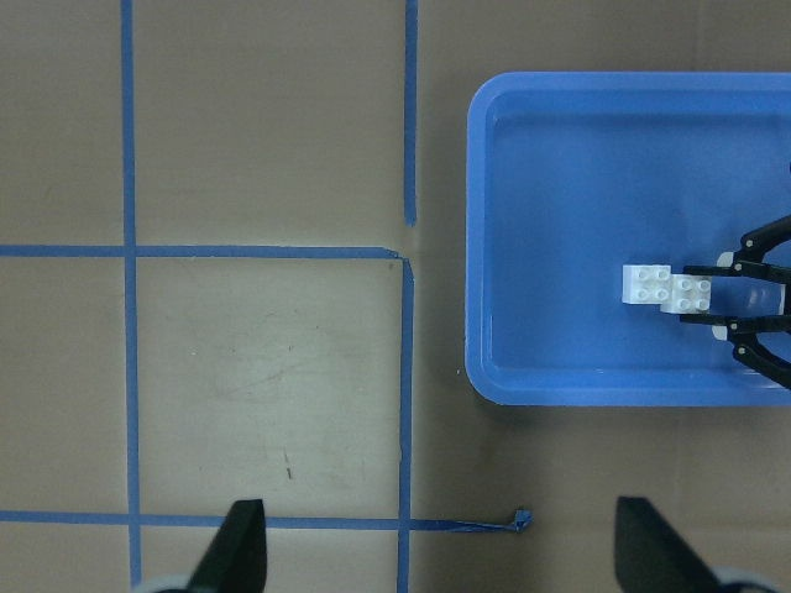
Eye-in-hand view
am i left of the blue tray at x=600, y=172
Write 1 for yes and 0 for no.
1

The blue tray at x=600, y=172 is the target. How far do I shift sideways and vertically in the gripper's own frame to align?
Move 6.1 inches right and 5.0 inches up.

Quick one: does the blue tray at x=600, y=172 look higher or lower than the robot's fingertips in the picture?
In the picture, the blue tray at x=600, y=172 appears higher than the robot's fingertips.

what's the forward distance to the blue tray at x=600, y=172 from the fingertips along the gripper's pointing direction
The blue tray at x=600, y=172: 13.5 inches.

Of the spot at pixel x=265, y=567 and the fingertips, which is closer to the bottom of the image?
The spot at pixel x=265, y=567 is closer to the bottom edge than the fingertips.

